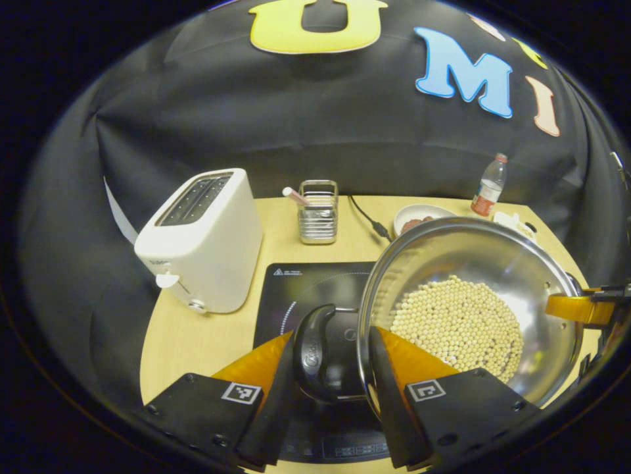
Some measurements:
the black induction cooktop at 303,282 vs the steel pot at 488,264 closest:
The steel pot.
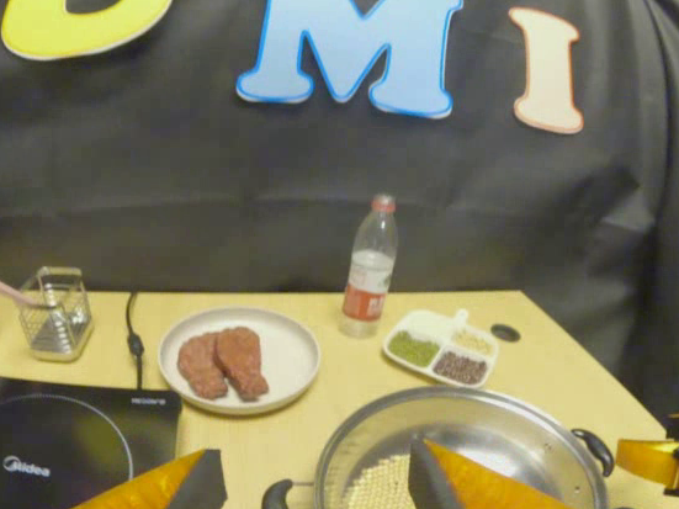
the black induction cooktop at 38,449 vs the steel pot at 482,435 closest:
The black induction cooktop.
